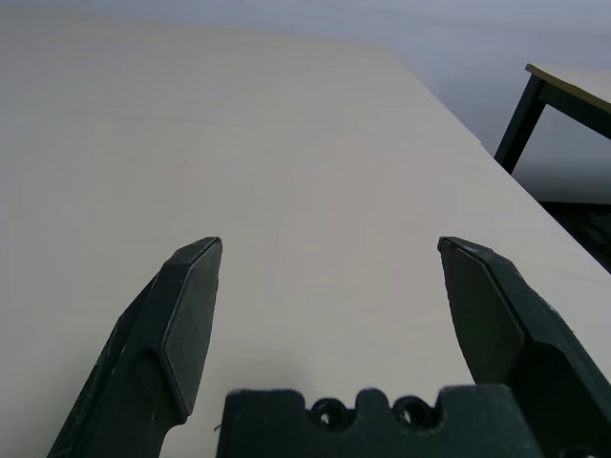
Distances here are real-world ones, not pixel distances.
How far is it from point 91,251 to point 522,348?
265 mm

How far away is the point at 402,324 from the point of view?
23.4cm

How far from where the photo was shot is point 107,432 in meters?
0.063

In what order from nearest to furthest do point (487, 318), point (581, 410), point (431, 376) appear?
1. point (581, 410)
2. point (487, 318)
3. point (431, 376)

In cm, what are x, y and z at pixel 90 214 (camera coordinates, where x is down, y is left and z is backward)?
(-1.2, 16.4, -29.4)

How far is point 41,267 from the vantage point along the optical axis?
24.5cm

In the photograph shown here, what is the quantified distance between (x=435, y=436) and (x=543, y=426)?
0.121 ft

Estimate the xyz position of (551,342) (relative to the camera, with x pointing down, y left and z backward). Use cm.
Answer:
(2.3, -5.1, -7.5)

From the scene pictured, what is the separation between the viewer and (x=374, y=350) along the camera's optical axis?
218 millimetres

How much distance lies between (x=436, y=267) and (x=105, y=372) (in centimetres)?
25.2

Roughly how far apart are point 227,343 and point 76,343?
0.265 feet

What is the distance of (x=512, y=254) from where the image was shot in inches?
11.79

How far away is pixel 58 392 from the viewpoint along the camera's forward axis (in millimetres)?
178

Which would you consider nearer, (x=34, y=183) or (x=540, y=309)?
(x=540, y=309)

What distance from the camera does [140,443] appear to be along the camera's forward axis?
7.3cm

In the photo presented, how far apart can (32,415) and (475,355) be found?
0.188 meters

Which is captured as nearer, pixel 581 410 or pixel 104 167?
pixel 581 410

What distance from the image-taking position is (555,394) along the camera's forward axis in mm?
74

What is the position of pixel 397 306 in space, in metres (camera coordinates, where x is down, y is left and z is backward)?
(0.051, -0.065, -0.246)

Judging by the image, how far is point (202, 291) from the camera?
0.104 metres

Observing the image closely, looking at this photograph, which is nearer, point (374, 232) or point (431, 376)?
point (431, 376)

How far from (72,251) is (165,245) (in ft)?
0.205

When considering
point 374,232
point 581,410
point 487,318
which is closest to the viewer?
point 581,410
